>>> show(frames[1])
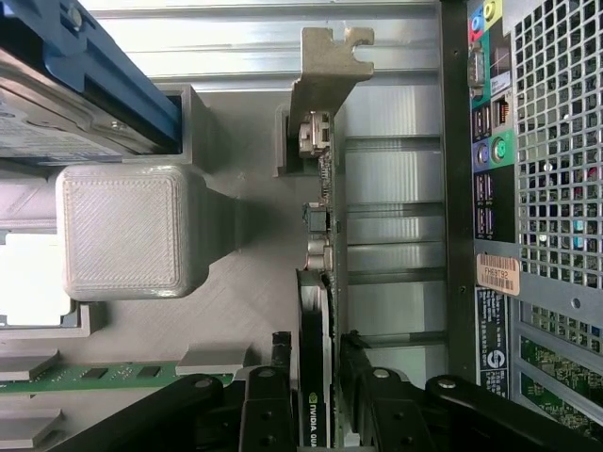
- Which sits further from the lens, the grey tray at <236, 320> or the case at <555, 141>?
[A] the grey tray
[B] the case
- [A] the grey tray
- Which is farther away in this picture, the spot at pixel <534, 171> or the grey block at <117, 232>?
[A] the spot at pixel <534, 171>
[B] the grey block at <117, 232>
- [A] the spot at pixel <534, 171>
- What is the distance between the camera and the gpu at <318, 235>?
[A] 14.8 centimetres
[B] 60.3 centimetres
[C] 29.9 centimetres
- [A] 14.8 centimetres
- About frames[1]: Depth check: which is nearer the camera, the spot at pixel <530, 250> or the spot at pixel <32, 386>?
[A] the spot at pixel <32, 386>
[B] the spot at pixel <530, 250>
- [B] the spot at pixel <530, 250>
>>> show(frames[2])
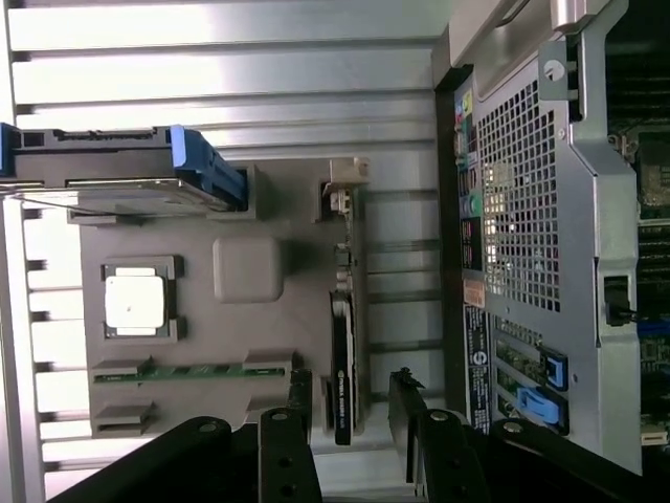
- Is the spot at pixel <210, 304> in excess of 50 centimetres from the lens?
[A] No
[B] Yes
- [A] No
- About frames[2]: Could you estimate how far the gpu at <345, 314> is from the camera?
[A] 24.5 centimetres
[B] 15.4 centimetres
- [A] 24.5 centimetres
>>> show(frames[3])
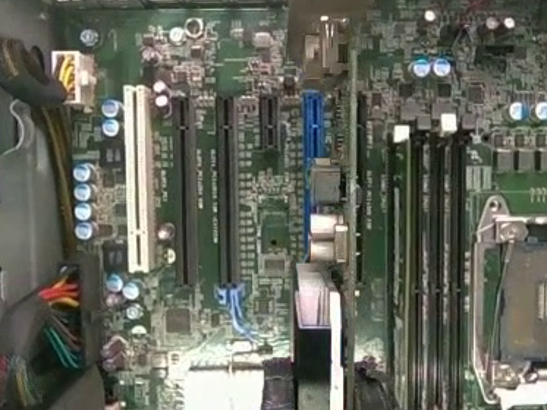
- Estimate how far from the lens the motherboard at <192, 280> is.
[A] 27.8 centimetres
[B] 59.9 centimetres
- [A] 27.8 centimetres
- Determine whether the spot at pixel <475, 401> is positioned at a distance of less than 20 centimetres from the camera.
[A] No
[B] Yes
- [A] No
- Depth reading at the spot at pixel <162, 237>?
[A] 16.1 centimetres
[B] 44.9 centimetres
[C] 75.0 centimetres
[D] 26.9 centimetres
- [D] 26.9 centimetres
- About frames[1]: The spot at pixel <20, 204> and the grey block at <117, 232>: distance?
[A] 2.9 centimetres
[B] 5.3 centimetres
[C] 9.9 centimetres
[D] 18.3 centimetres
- [D] 18.3 centimetres
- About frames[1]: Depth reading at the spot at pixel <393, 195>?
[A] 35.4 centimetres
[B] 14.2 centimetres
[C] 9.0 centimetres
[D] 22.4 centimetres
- [D] 22.4 centimetres
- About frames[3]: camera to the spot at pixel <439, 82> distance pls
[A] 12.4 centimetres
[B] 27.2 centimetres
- [B] 27.2 centimetres
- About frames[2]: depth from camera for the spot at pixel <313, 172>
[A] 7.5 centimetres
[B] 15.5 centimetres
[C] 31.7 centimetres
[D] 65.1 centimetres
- [C] 31.7 centimetres
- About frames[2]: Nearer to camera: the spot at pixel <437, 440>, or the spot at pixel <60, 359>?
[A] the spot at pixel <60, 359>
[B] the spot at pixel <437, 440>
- [B] the spot at pixel <437, 440>
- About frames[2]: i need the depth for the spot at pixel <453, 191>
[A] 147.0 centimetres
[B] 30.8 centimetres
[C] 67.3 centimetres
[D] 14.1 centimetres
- [B] 30.8 centimetres
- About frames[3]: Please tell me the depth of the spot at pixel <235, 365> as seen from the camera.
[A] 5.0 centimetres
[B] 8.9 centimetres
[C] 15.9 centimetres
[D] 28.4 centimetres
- [D] 28.4 centimetres
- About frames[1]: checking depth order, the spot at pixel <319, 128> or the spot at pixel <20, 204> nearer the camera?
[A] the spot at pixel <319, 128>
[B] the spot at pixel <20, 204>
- [A] the spot at pixel <319, 128>
